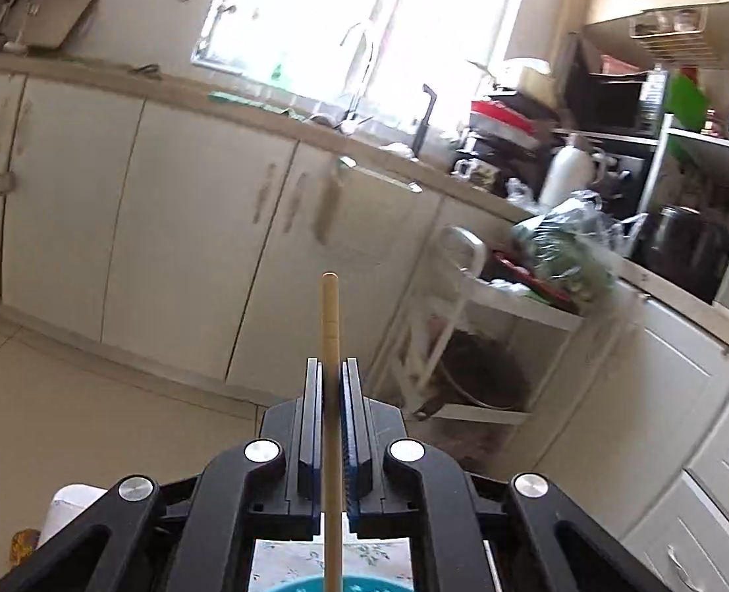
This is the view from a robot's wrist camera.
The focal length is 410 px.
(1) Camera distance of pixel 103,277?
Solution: 878 mm
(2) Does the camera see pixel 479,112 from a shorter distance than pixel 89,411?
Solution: no
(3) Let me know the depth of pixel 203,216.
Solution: 870 mm
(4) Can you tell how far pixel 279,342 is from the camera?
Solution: 1033 mm
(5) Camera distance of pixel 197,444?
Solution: 894 mm
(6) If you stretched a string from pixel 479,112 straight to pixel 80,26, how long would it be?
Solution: 1461 mm
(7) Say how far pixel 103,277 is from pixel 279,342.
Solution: 494 mm
